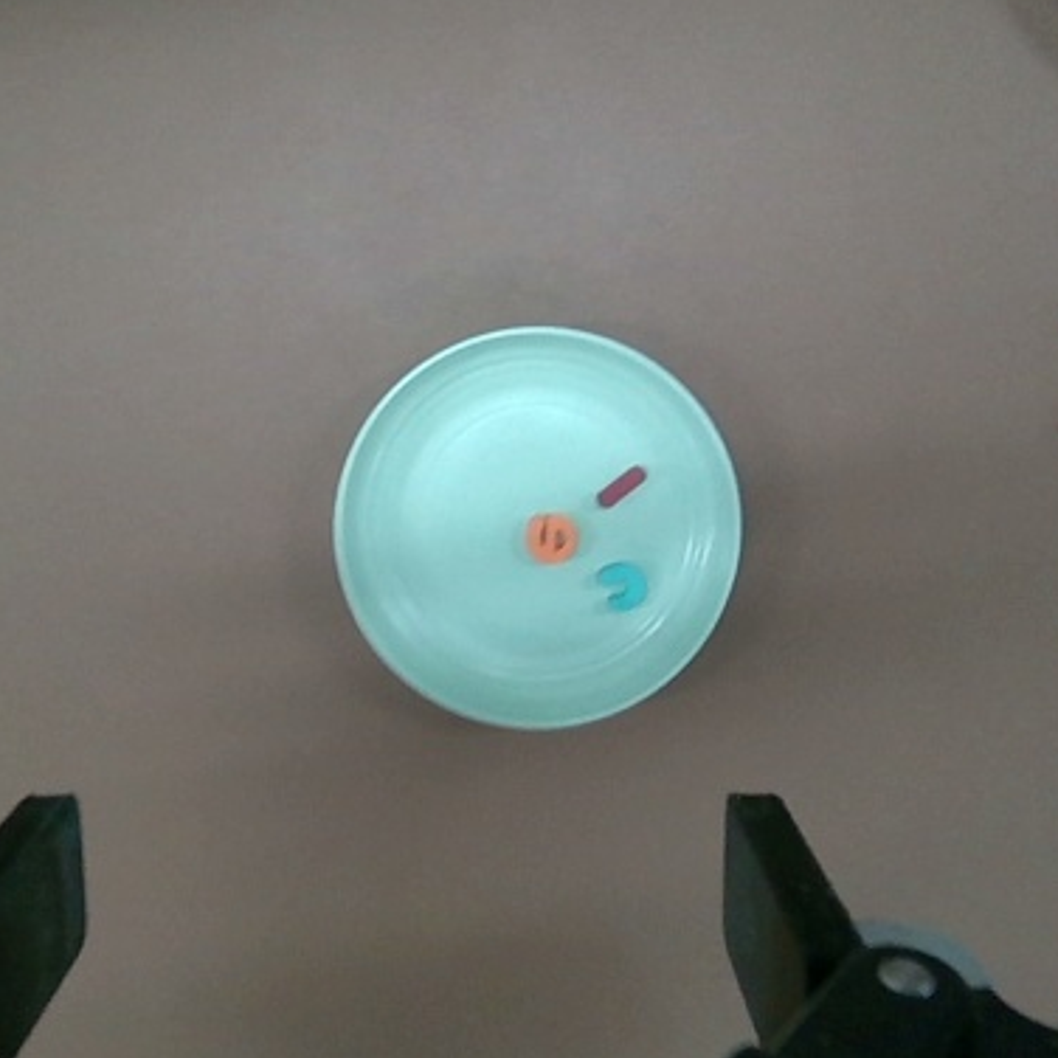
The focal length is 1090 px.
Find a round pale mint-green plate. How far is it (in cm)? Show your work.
Position in the image: (513, 423)
Edges: (336, 529), (741, 529)
Apparent size = 741 − 336 = 405 px
True size ≈ 19.8 cm
Depth = focal length × true size / apparent size = 1090 × 19.8 / 405 = 53.3 cm
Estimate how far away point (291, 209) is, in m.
0.550
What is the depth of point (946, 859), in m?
0.560
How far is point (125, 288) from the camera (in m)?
0.556
